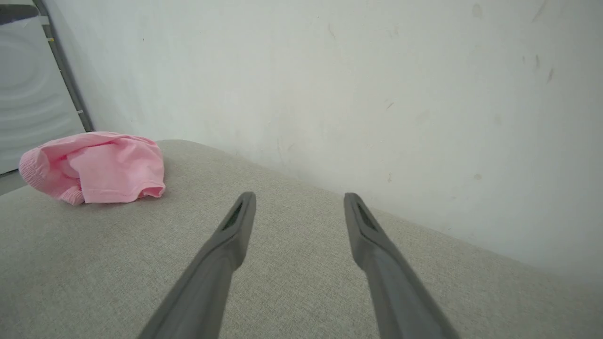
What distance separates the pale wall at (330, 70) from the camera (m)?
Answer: 0.413
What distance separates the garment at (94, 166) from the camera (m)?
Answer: 0.310
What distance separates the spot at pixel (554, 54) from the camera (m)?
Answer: 0.246
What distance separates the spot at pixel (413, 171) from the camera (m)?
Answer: 0.403
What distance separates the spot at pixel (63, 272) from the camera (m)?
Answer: 0.214
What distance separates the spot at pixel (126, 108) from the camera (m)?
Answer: 1.029
